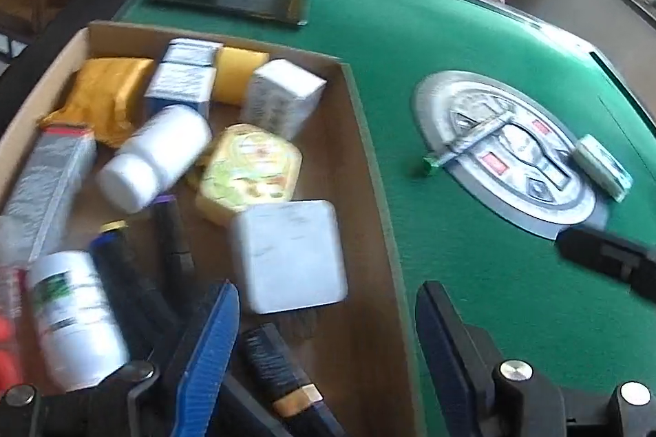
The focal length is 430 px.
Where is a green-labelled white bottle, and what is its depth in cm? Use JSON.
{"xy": [76, 318], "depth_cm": 13.3}
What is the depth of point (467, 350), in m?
0.08
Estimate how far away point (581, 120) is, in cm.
47.2
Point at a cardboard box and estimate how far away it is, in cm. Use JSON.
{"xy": [363, 193], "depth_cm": 23.6}
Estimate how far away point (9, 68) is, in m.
0.26
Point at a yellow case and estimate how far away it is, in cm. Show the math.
Pixel: (252, 173)
Edges: (202, 165), (294, 191)
Span in the image = √((294 - 202)² + (191 - 165)²) = 96 px
Actual span ≈ 5.1 cm
Depth = focal length × actual span / span in the image = 430 × 5.1 / 96 = 22.8 cm
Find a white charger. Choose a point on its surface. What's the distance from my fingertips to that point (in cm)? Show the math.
Where the fingertips would meet: pixel (326, 286), depth ≈ 13.1 cm
White charger: pixel (290, 256), depth ≈ 18.4 cm
Ahead = object depth - fingertip depth = 18.4 - 13.1 = 5.3 cm
Right of the fingertips ≈ -1.6 cm
Down from the fingertips ≈ 0.0 cm
Distance = √(ahead² + right² + down²) = √(5.3² + (-1.6)² + 0.0²) = 5.5 cm
